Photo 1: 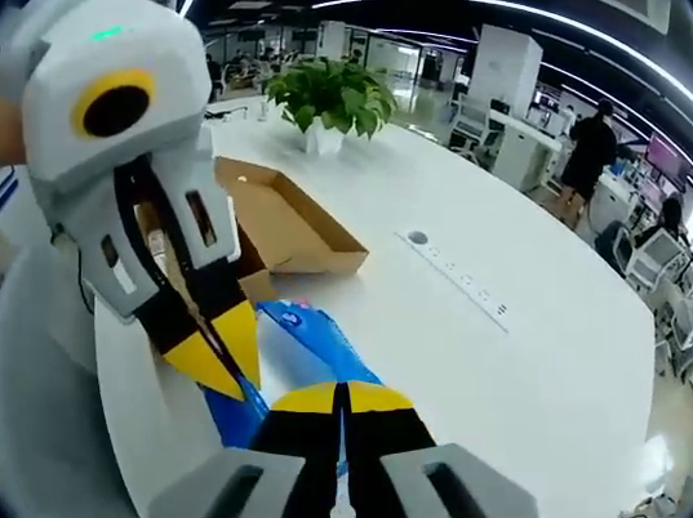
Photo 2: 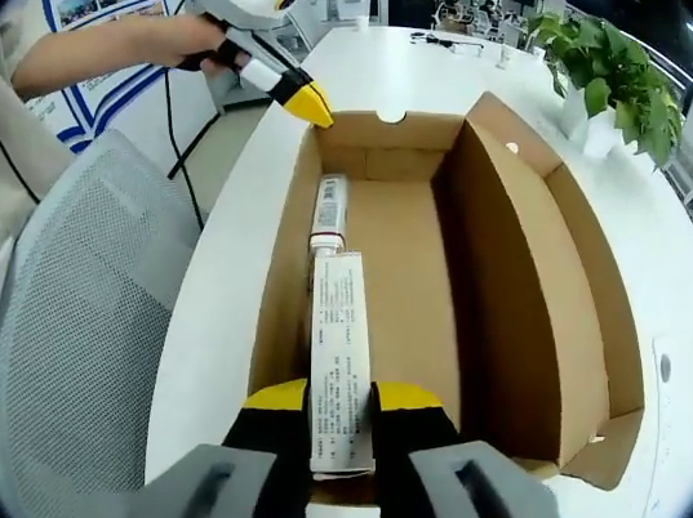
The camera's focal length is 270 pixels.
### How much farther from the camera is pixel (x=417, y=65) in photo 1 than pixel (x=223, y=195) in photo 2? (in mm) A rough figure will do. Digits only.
4370

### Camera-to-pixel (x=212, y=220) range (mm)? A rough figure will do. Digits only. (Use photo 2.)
288

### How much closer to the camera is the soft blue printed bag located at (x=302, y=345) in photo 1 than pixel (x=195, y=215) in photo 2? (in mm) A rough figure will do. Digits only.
134

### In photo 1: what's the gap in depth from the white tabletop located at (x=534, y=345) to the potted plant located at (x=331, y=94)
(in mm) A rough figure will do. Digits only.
262

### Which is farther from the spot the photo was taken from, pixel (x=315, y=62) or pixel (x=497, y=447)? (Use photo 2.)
pixel (x=315, y=62)

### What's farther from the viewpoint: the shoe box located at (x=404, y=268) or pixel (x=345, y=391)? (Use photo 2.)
shoe box located at (x=404, y=268)

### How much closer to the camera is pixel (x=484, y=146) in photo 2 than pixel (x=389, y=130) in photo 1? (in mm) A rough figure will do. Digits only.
879

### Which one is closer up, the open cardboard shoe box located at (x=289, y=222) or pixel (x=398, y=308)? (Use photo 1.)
pixel (x=398, y=308)

